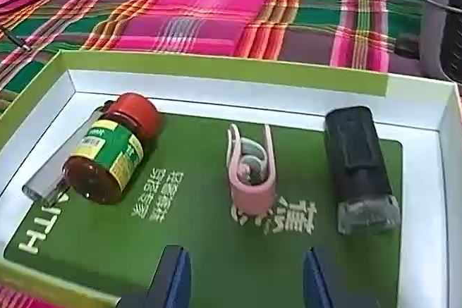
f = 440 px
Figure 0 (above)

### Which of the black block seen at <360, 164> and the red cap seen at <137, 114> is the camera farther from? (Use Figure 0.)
The red cap

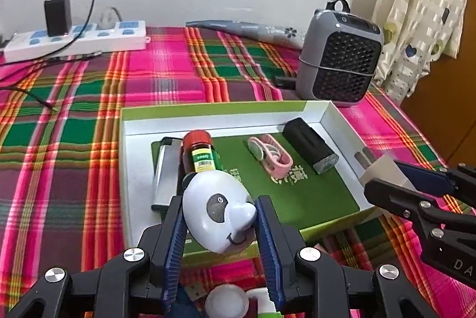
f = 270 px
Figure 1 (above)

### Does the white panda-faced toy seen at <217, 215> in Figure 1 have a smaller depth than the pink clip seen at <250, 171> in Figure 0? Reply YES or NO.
YES

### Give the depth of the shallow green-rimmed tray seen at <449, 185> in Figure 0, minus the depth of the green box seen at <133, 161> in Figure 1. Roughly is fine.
-40 millimeters

